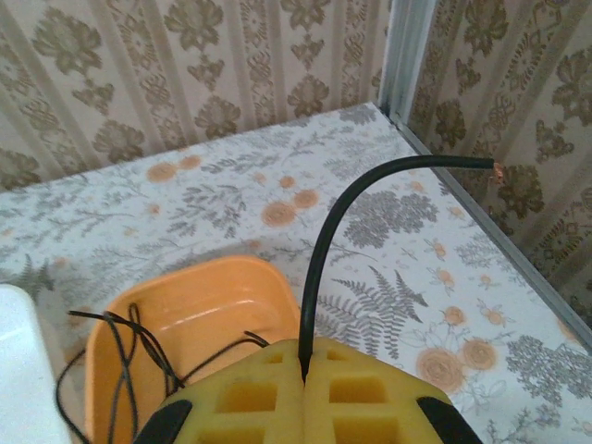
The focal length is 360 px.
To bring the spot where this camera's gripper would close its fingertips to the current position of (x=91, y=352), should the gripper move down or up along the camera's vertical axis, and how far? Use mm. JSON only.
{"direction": "down", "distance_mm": 64}

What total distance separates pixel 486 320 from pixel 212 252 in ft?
0.952

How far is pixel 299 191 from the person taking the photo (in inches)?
18.12

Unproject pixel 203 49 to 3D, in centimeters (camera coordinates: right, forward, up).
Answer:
(-12.0, 45.1, 21.7)

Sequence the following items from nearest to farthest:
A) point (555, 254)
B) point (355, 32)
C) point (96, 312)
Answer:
point (96, 312), point (555, 254), point (355, 32)

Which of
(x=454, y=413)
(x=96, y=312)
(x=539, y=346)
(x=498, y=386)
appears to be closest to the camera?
(x=454, y=413)

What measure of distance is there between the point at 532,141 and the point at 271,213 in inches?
11.75

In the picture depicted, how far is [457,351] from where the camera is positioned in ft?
1.072

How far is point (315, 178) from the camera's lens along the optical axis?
1.555ft

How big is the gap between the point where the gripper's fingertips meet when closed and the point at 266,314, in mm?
265

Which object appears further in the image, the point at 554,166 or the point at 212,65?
the point at 212,65

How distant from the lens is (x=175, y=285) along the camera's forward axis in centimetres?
31.9

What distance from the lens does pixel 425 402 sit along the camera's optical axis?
0.202ft

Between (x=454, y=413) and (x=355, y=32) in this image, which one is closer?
(x=454, y=413)

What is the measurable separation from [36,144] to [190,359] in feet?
1.170

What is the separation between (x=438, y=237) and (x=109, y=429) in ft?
1.166

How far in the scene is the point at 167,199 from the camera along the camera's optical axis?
45.9 cm

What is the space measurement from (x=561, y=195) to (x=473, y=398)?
0.224 meters

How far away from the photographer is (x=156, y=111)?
1.601 feet

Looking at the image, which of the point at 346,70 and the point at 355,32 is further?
the point at 346,70

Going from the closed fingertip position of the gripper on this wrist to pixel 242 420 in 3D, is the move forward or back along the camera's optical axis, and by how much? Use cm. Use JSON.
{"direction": "back", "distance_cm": 3.5}

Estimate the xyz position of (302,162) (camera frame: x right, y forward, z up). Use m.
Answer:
(0.005, 0.495, 0.081)

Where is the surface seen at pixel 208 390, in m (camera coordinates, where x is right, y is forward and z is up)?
(-0.017, 0.067, -0.032)

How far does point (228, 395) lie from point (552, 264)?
17.56 inches

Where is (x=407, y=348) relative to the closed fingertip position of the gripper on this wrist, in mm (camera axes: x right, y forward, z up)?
(99, 238, -81)

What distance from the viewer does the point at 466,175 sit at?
1.645 ft

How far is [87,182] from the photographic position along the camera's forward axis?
484 millimetres
